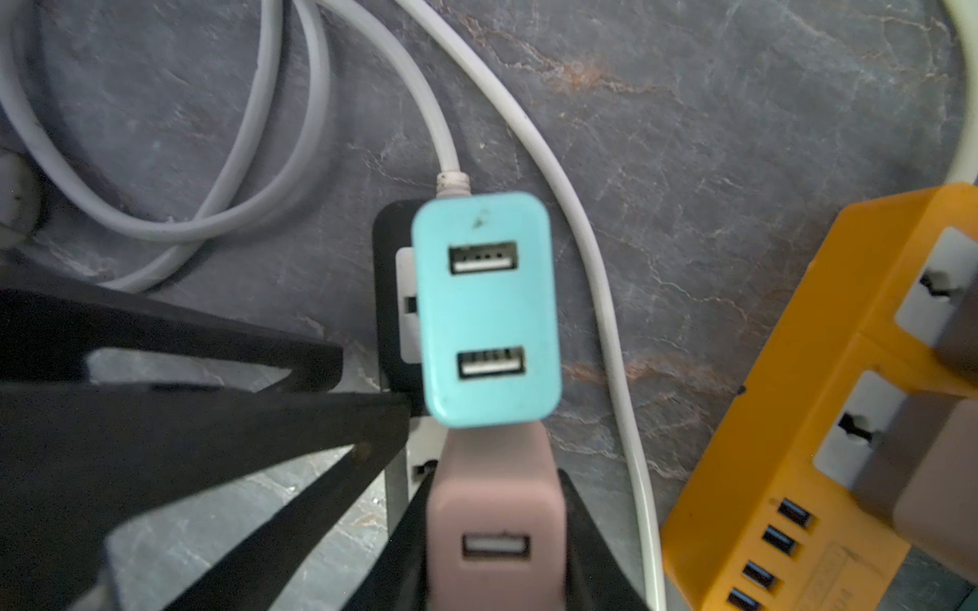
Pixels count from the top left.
Prompt: The beige plug located at (494, 518) is fixed. To meet it, should the black socket strip located at (388, 253) go farther from the camera or closer to the camera? Reply with one of those two words.
Response: closer

Prompt: For the gripper to move toward the teal plug located at (487, 307), is the correct image-space direction up or down?
Response: up

Prompt: As seen in the picture, which way should the gripper move horizontally to close the gap between itself and the black socket strip located at (388, 253)?
Response: left

Prompt: Which way in the image, up or down, should the robot move the beige plug located at (494, 518) to put it at the teal plug located at (487, 307)?
Response: up

Prompt: To land on the beige plug located at (494, 518), should the black socket strip located at (388, 253) move up or down on screen?
Response: down

Prompt: i need to know: does the black socket strip located at (388, 253) go farther from the camera or closer to the camera when it's moved to the teal plug located at (487, 307)?
Response: closer

